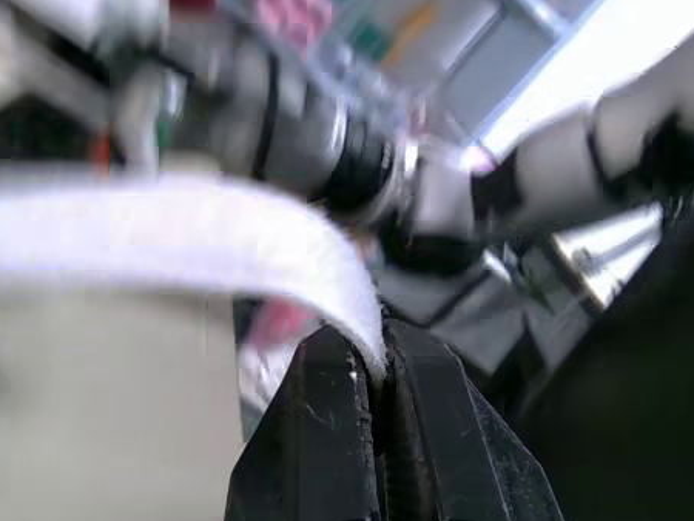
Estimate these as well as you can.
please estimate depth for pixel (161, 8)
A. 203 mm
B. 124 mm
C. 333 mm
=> A. 203 mm
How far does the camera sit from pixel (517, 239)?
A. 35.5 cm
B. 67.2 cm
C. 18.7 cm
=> A. 35.5 cm
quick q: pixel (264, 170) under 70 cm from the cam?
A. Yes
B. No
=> A. Yes
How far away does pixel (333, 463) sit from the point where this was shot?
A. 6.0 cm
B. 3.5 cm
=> A. 6.0 cm
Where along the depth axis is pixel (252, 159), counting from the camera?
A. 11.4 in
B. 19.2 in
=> A. 11.4 in
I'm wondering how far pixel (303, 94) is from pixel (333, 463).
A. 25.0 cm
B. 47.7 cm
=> A. 25.0 cm
